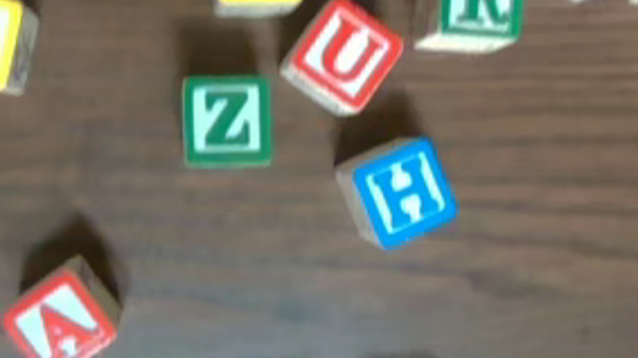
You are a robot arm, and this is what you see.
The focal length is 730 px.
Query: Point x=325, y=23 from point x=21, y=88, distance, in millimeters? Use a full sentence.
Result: The distance of point x=325, y=23 from point x=21, y=88 is about 113 mm.
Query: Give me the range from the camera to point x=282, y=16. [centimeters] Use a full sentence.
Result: Seen from the camera, point x=282, y=16 lies at a depth of 28 cm.
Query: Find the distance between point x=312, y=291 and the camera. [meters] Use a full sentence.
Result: Looking through the camera, point x=312, y=291 is about 0.29 m away.
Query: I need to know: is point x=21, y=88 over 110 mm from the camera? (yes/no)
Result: Yes.
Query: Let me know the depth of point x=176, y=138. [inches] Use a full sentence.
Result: The estimated depth of point x=176, y=138 from the camera is 11 in.
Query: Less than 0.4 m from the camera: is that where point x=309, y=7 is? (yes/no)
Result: Yes.
